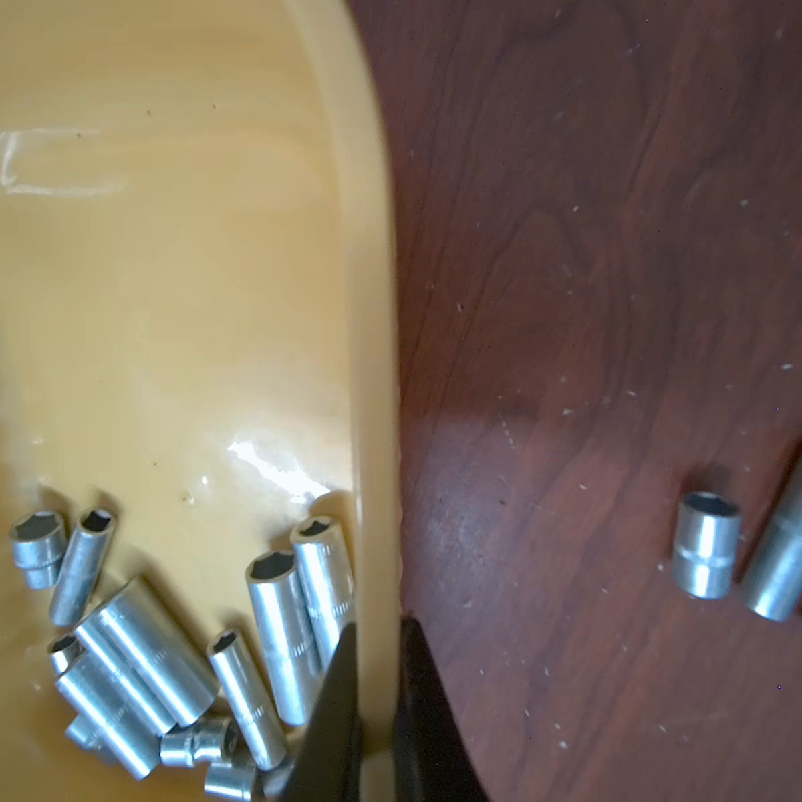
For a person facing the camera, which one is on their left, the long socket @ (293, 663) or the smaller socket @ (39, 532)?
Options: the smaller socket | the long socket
the long socket
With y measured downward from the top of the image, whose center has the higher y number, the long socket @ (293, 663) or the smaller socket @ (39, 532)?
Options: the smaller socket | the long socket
the long socket
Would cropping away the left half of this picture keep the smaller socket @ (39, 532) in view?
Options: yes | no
no
